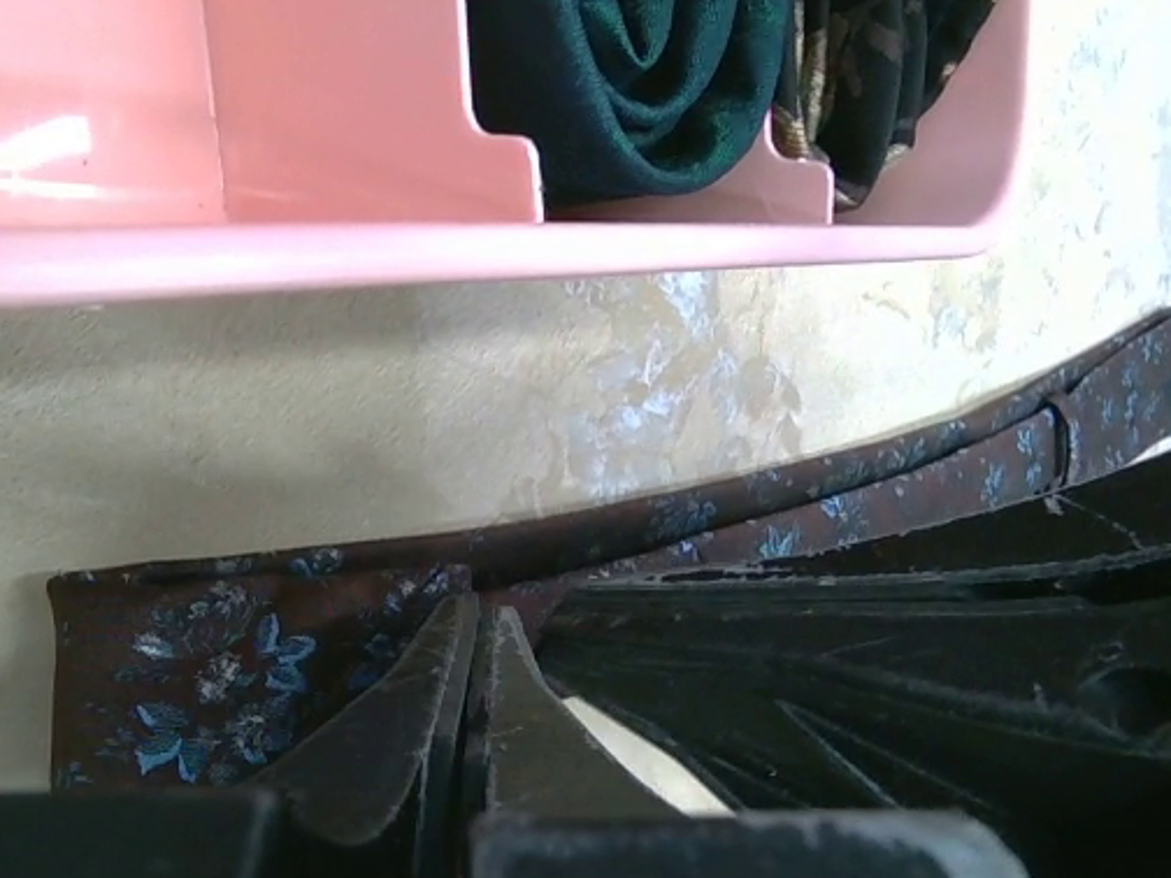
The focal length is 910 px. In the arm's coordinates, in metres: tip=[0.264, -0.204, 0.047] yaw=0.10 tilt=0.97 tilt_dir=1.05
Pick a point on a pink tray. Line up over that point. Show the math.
Pink tray: pixel (40, 105)
Going straight down, the gripper lands at: (375, 589)
Offset right in the picture ≈ -0.053 m
Offset up in the picture ≈ 0.080 m
Picture right, in the arm's axes = (cos(yaw), sin(yaw)) = (cos(0.10), sin(0.10)) = (0.995, 0.100)
Picture up, in the arm's axes = (-sin(yaw), cos(yaw)) = (-0.100, 0.995)
Move = offset right * picture right + offset up * picture up = -0.053 * (0.995, 0.100) + 0.080 * (-0.100, 0.995) = (-0.061, 0.074) m
New position = tip + move = (0.264, -0.204) + (-0.061, 0.074) = (0.203, -0.130) m
Distance to move = sqrt((-0.061)^2 + 0.074^2) = 0.096 m
Lined up before moving (within 0.02 m)? 0.096 >= 0.02, so no
